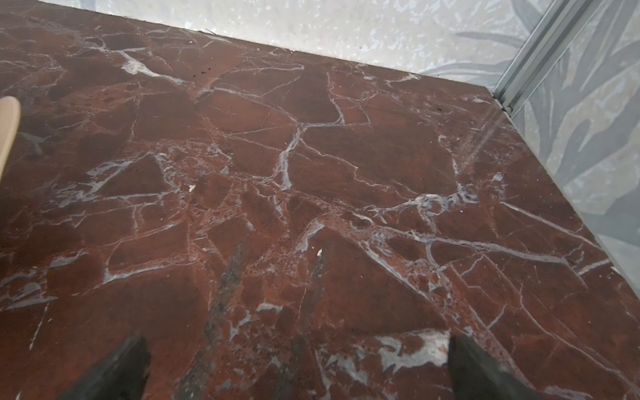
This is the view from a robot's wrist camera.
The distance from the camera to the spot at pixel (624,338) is 23 centimeters.
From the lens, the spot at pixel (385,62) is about 45 centimeters away.
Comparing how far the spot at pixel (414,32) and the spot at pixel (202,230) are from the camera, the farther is the spot at pixel (414,32).
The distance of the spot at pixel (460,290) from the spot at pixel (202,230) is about 18 centimeters.
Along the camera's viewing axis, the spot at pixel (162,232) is 19 centimeters out.
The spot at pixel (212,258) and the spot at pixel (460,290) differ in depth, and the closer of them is the spot at pixel (212,258).
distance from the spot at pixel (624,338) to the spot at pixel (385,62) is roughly 37 centimeters
